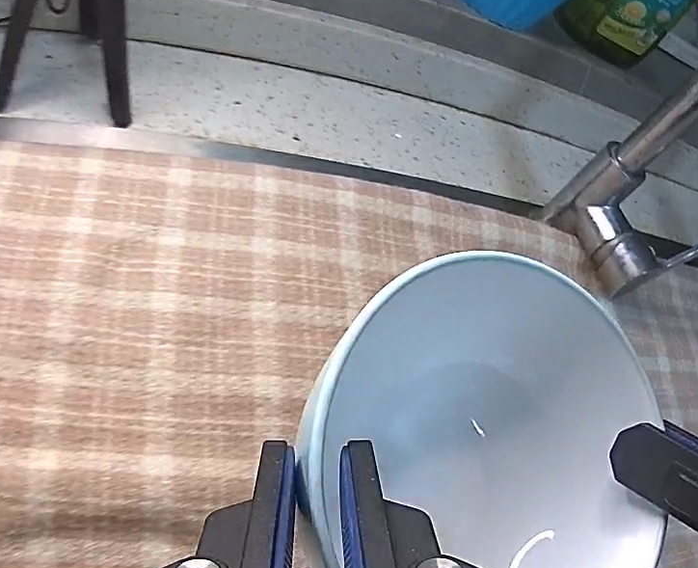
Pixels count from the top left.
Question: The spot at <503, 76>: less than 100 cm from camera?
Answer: yep

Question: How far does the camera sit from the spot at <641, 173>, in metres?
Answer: 0.357 m, roughly.

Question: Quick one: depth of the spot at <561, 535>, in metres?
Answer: Around 0.157 m.

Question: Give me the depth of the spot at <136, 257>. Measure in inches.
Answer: That's 10.8 in.

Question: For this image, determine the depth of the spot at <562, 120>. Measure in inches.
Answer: I'd estimate 20.1 in.

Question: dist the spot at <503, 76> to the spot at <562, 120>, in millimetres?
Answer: Roughly 85 mm in a straight line.

